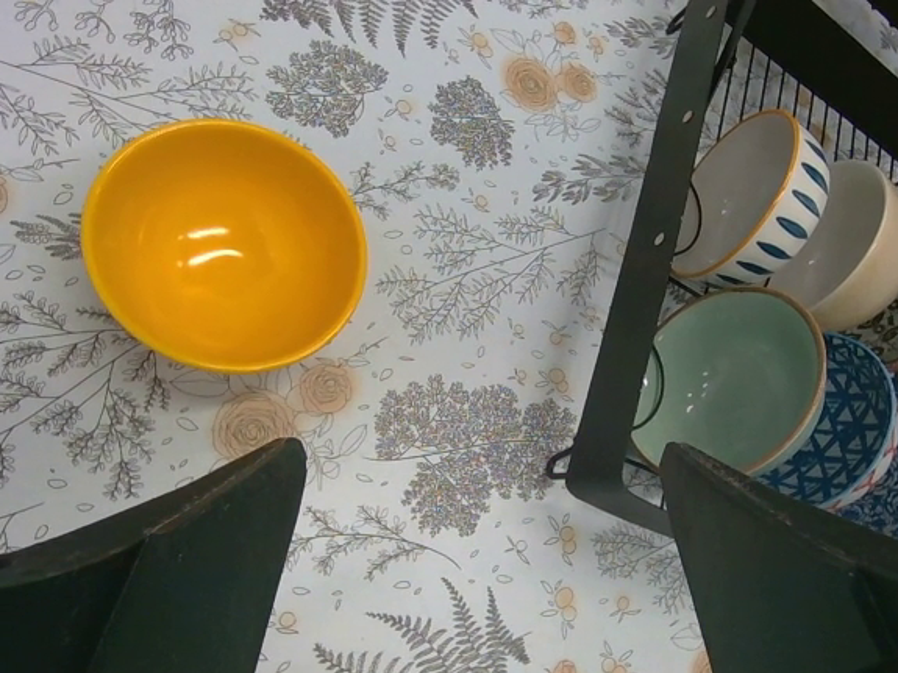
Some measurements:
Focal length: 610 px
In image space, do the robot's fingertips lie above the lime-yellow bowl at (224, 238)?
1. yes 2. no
2. no
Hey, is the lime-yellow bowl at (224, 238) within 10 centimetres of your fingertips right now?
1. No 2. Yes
1. No
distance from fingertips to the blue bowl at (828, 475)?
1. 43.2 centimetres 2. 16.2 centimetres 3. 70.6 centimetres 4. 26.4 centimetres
4. 26.4 centimetres
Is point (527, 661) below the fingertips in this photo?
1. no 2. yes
2. yes
